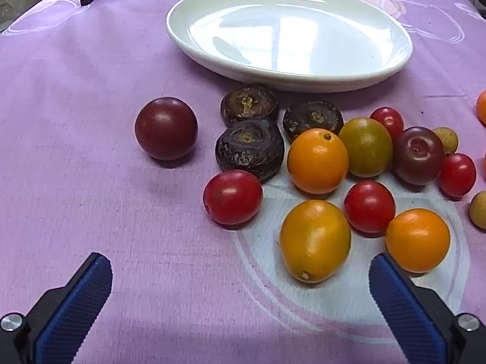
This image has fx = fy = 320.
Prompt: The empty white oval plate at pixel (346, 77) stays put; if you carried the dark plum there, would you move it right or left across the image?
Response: right

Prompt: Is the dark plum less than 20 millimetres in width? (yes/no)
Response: no

